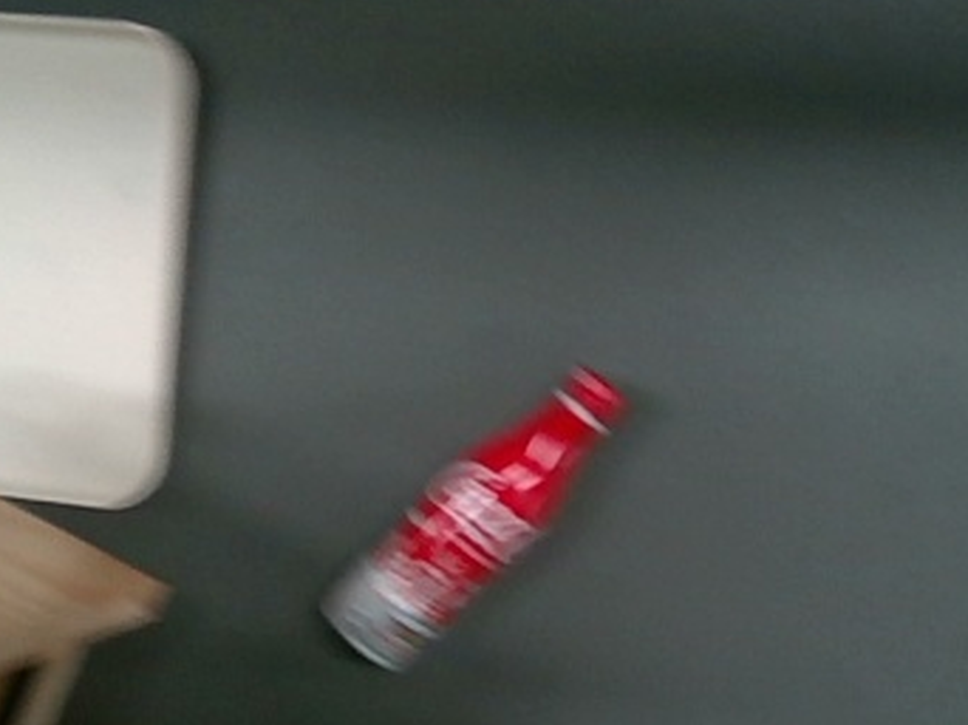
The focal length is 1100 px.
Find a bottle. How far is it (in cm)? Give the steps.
Position in the image: (493, 499)
Edges: (350, 644), (610, 384)
Apparent span = √((610 − 350)² + (644 − 384)²) = 368 px
Physical span ≈ 19.5 cm
Depth = focal length × physical span ÷ apparent span = 1100 × 19.5 ÷ 368 = 58.3 cm
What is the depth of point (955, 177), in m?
0.566
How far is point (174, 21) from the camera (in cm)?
59.9
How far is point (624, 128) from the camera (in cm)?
58.0
